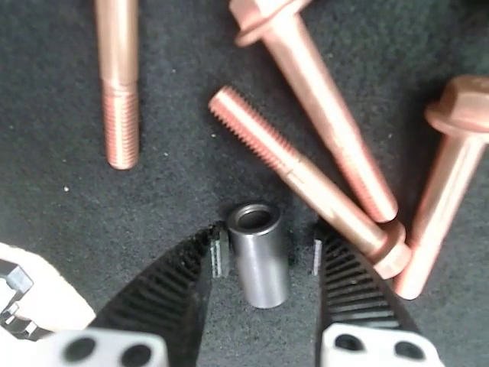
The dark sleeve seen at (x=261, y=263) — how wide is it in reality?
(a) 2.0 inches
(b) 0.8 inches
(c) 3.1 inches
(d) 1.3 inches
b
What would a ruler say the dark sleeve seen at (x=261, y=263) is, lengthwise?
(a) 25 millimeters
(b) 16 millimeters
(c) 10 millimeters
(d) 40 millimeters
d
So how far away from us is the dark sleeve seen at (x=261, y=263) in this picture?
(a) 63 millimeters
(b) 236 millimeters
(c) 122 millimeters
c
